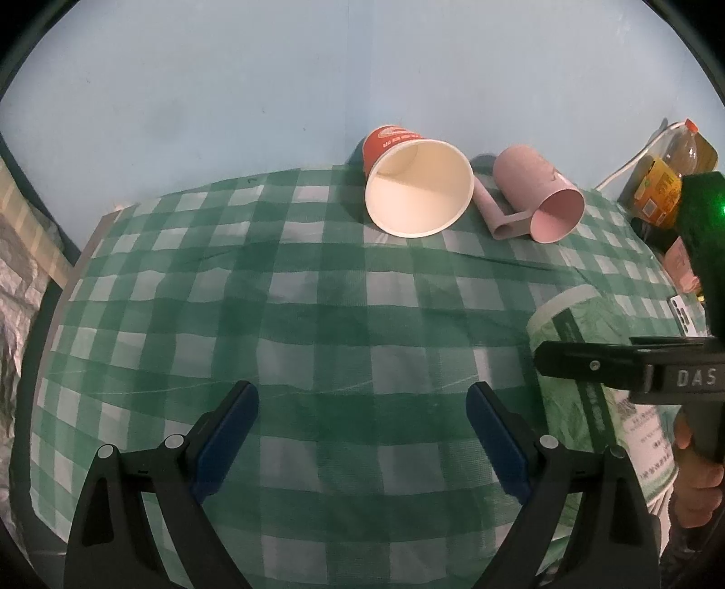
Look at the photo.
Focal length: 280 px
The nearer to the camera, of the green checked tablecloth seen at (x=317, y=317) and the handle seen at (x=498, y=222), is the green checked tablecloth.
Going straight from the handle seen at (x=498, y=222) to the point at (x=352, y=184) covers 0.15 m.
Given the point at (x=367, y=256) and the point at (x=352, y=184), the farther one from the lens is the point at (x=352, y=184).
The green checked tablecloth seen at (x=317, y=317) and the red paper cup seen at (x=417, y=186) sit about 0.16 m from each other.
